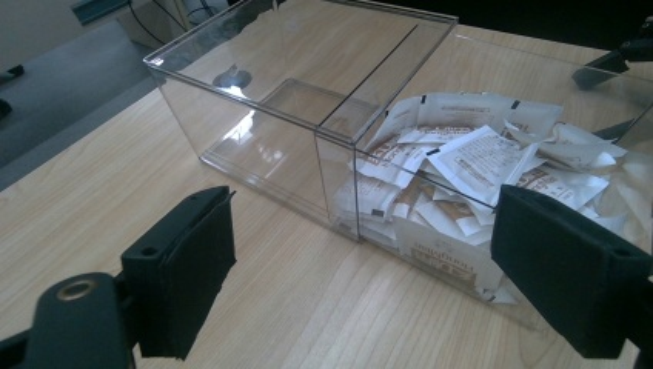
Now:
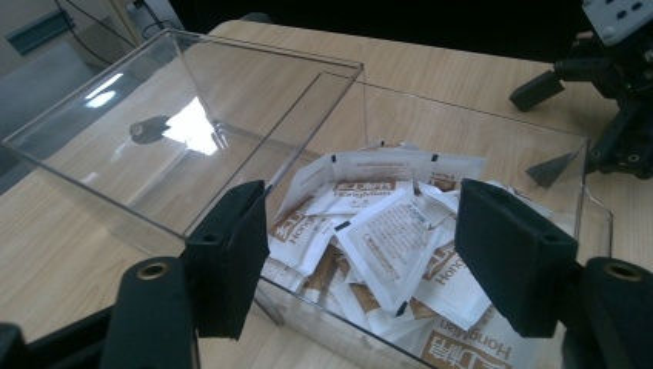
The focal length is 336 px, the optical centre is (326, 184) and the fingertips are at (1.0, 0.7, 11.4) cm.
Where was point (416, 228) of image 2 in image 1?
[505, 151]
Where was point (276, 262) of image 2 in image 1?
[371, 179]
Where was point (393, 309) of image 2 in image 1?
[487, 210]
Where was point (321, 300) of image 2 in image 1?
[408, 215]
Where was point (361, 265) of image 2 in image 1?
[453, 179]
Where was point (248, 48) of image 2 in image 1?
[341, 3]
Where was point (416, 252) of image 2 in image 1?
[508, 167]
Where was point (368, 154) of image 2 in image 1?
[456, 97]
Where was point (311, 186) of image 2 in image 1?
[398, 125]
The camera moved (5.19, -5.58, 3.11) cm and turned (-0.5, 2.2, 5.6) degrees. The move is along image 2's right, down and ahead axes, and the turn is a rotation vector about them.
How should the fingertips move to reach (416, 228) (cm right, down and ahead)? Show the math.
Match in image 1: (505, 151)
Lens distortion: small
Corrected for the turn = (505, 151) rotated by (0.5, -2.2, -5.6) degrees = (485, 132)
Disparity in y = 132 - 228 = -96 px
Pixels from centre = 132 - 184 = -52 px
Depth = (focal length * move down - pixels from centre * move ahead) / disparity = (336 * (-5.58) - (-52) * 3.11) / (-96) = (-1874.88 - (-161.72)) / (-96) = -1713.16 / (-96) = 17.8 cm
Right of the camera = (x - centre x) * depth / focal length = (416 - 326) * 17.8 / 336 = 4.8 cm
Down from the camera = (y - centre y) * depth / focal length = (228 - 184) * 17.8 / 336 = 2.3 cm
From the fingertips = (right, down, depth) - fingertips = (4.8, 2.3, 17.8) - (1.0, 0.7, 11.4) = (3.8, 1.6, 6.4) cm
Between the fingers? no
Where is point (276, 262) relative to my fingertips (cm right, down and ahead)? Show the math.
Match in image 1: (371, 179)
Lens distortion: small
Corrected for the turn = (371, 179) rotated by (0.5, -2.2, -5.6) degrees = (357, 172)
Disparity in y = 172 - 262 = -90 px
Pixels from centre = 172 - 184 = -12 px
Depth = (focal length * move down - pixels from centre * move ahead) / disparity = (336 * (-5.58) - (-12) * 3.11) / (-90) = (-1874.88 - (-37.32)) / (-90) = -1837.56 / (-90) = 20.4 cm
Right of the camera = (x - centre x) * depth / focal length = (276 - 326) * 20.4 / 336 = -3.0 cm
Down from the camera = (y - centre y) * depth / focal length = (262 - 184) * 20.4 / 336 = 4.7 cm
From the fingertips = (right, down, depth) - fingertips = (-3.0, 4.7, 20.4) - (1.0, 0.7, 11.4) = (-4.0, 4.0, 9.0) cm
Between the fingers? no
